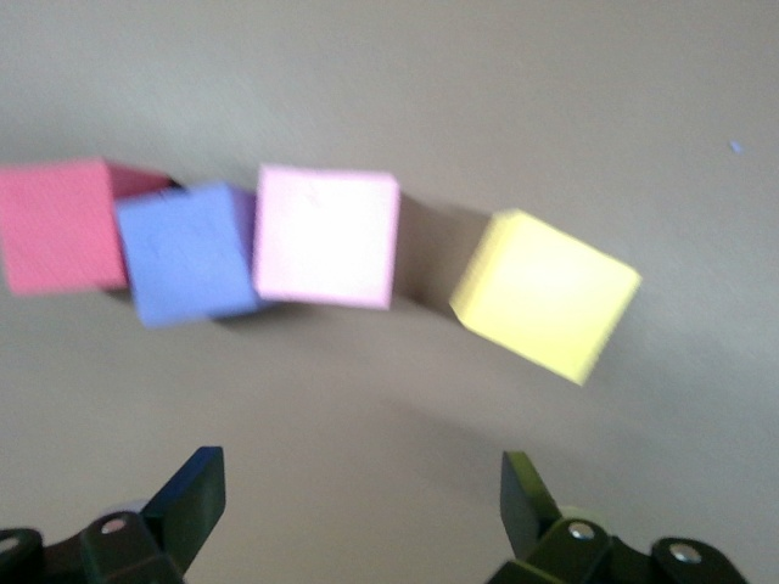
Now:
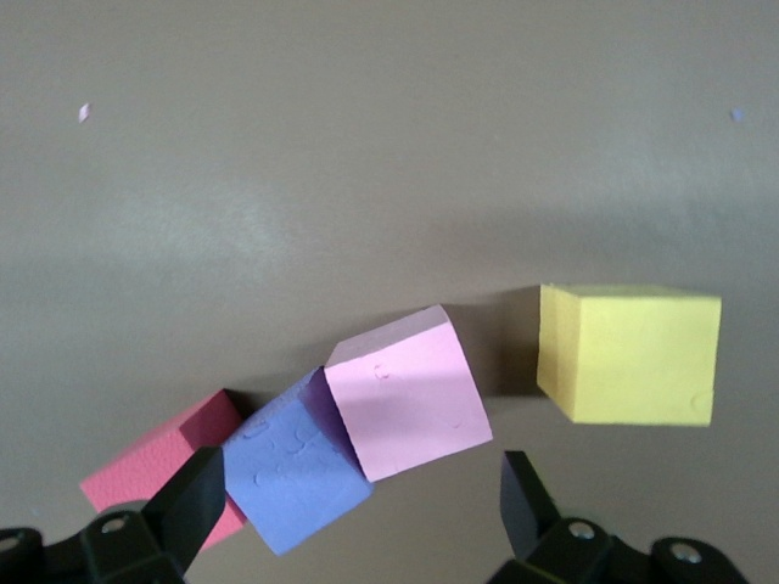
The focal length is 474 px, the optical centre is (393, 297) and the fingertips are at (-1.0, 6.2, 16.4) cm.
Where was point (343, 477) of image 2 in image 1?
[233, 275]
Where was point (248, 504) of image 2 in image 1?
[137, 256]
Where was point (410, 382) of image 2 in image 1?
[335, 219]
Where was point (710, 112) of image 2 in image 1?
[715, 133]
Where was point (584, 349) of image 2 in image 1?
[498, 258]
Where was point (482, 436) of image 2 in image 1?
[378, 297]
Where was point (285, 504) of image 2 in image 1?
[170, 272]
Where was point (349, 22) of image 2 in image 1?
out of view
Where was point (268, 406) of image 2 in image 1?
[197, 184]
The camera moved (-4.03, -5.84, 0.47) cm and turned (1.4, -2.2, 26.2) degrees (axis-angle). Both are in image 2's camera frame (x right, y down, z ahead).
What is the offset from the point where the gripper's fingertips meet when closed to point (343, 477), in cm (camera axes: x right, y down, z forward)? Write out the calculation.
Same point in image 1: (233, 275)
Lens distortion: small
Without the rotation = (233, 275) rotated by (-1.4, 2.2, -26.2) degrees = (261, 354)
Parallax in y = 354 − 477 = -123 px
Pixels from centre = 354 − 297 = 57 px
Depth = (focal length × move down − pixels from centre × move ahead) / parallax = (474 × (-5.84) − 57 × 0.47) / (-123) = (-2768.16 − 26.79) / (-123) = -2794.95 / (-123) = 22.7 cm
Right of the camera = (x − centre x) × depth / focal length = (343 − 393) × 22.7 / 474 = -2.4 cm
Down from the camera = (y − centre y) × depth / focal length = (477 − 297) × 22.7 / 474 = 8.6 cm
From the fingertips = (right, down, depth) − fingertips = (-2.4, 8.6, 22.7) − (-1.0, 6.2, 16.4) = (-1.4, 2.4, 6.3) cm
Is that point where the fingertips would close? no
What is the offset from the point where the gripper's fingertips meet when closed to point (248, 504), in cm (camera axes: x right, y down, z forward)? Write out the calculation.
Same point in image 1: (137, 256)
Lens distortion: small
Without the rotation = (137, 256) rotated by (-1.4, 2.2, -26.2) degrees = (170, 379)
Parallax in y = 379 − 504 = -125 px
Pixels from centre = 379 − 297 = 82 px
Depth = (focal length × move down − pixels from centre × move ahead) / parallax = (474 × (-5.84) − 82 × 0.47) / (-125) = (-2768.16 − 38.54) / (-125) = -2806.7 / (-125) = 22.5 cm
Right of the camera = (x − centre x) × depth / focal length = (248 − 393) × 22.5 / 474 = -6.9 cm
Down from the camera = (y − centre y) × depth / focal length = (504 − 297) × 22.5 / 474 = 9.8 cm
From the fingertips = (right, down, depth) − fingertips = (-6.9, 9.8, 22.5) − (-1.0, 6.2, 16.4) = (-5.9, 3.6, 6.1) cm
Is that point where the fingertips would close? no
